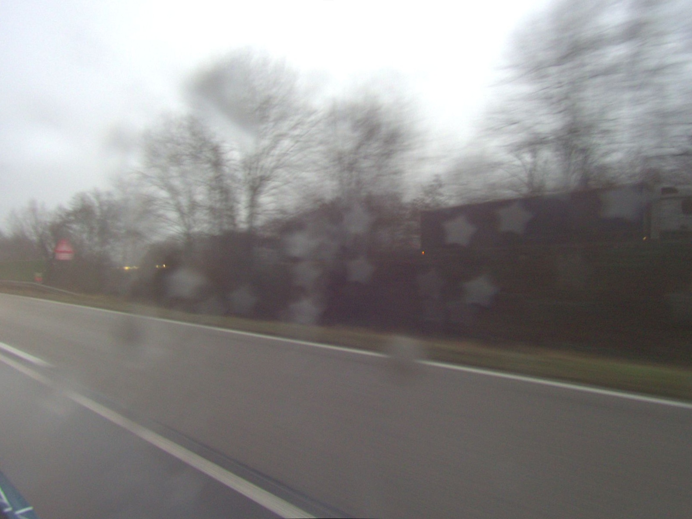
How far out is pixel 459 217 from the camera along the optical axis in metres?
11.3

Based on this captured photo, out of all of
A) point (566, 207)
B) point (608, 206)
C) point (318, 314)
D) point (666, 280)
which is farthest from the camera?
point (318, 314)

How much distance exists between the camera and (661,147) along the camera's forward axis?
1142 centimetres

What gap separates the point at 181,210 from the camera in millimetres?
31691

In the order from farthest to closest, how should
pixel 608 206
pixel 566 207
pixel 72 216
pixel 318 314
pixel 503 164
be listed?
pixel 72 216 > pixel 318 314 > pixel 503 164 > pixel 566 207 > pixel 608 206

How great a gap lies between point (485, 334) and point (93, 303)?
13.8 m

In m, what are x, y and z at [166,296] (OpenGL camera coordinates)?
(-7.75, -1.55, -18.35)

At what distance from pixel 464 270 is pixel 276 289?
644 centimetres

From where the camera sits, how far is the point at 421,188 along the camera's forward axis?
11.8 m

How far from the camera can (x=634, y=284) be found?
8.64m

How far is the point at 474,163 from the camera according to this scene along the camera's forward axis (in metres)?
13.2

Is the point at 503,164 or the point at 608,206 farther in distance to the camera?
the point at 503,164

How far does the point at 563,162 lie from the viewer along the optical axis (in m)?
13.1

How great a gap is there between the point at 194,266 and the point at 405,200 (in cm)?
1064

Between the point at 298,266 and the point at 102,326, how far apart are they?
563 centimetres

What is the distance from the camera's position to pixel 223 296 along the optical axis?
56.2 feet

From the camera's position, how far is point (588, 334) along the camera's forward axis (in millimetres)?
8921

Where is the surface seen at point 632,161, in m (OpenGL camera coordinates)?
(6.88, 2.29, -10.60)

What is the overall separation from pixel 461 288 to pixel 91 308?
1228 cm

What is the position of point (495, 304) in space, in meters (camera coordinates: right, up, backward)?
(3.56, -1.05, -10.44)

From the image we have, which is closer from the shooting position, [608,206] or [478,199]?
[608,206]

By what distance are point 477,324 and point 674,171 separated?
17.4 feet

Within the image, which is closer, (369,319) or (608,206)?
(608,206)
